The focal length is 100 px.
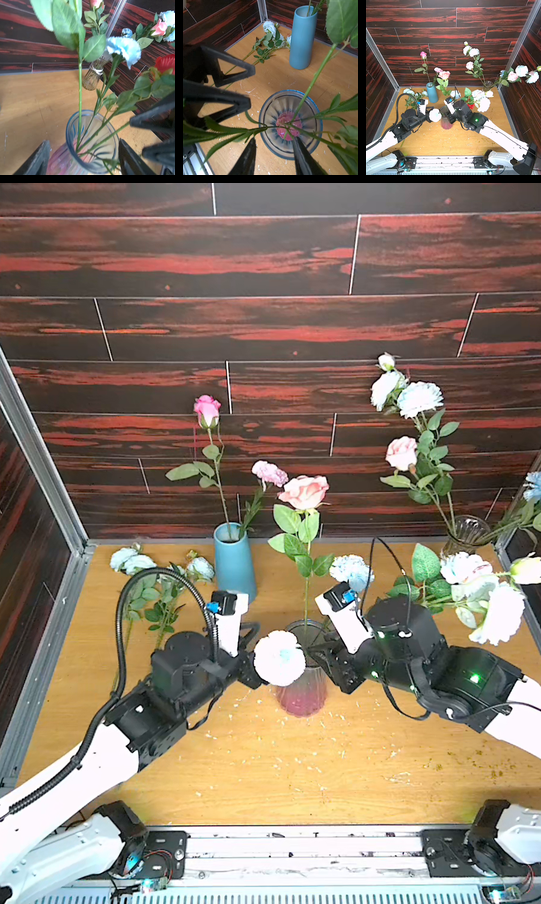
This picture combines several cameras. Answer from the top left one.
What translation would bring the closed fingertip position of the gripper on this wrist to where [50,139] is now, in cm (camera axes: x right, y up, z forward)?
(-12.2, -11.7, 23.5)

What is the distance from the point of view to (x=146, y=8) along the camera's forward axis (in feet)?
1.919

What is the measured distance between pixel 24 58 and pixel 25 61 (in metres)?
0.017

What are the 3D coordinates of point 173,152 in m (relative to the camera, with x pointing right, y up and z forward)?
(0.085, -0.061, 0.102)

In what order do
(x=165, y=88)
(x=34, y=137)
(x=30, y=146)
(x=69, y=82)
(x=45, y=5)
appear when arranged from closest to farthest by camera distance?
(x=45, y=5)
(x=165, y=88)
(x=30, y=146)
(x=34, y=137)
(x=69, y=82)

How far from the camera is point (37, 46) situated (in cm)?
47.6

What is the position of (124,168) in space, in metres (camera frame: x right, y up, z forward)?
(0.030, -0.063, 0.083)

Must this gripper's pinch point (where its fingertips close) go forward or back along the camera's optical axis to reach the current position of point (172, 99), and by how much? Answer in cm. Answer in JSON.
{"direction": "forward", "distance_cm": 4.1}

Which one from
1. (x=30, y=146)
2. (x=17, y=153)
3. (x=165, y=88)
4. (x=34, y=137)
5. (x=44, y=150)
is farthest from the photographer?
(x=34, y=137)

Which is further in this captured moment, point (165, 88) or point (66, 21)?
point (165, 88)

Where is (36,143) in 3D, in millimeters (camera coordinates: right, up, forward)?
(-163, -169, 303)

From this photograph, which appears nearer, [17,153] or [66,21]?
[66,21]

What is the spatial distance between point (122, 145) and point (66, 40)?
0.458ft

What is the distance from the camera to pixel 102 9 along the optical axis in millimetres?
392

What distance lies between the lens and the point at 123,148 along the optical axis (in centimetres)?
8.3

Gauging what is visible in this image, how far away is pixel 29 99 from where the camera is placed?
1.320 ft

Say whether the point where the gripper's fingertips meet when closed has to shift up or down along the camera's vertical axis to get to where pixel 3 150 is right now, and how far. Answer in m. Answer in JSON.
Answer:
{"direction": "down", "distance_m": 0.112}

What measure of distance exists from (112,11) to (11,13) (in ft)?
1.908

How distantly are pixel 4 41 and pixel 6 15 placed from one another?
0.289ft

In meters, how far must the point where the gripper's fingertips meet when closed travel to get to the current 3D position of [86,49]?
0.128

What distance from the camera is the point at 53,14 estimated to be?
12.6 cm

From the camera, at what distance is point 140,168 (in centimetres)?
6.3

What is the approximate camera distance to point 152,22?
0.577 meters

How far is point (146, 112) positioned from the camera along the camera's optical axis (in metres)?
0.135

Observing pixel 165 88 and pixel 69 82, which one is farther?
pixel 69 82

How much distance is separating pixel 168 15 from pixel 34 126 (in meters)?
0.679

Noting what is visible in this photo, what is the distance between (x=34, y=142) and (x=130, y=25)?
2.577 ft
